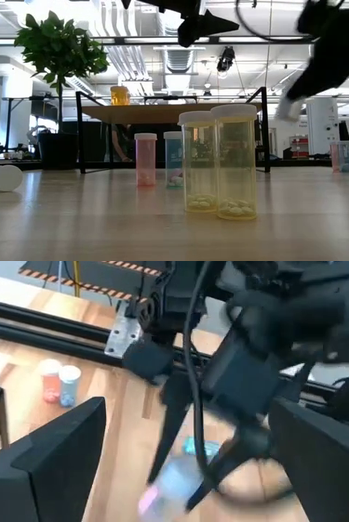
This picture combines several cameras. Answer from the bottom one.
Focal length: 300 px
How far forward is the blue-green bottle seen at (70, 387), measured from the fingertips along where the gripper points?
10.6 inches.

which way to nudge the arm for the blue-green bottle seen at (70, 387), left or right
Left.

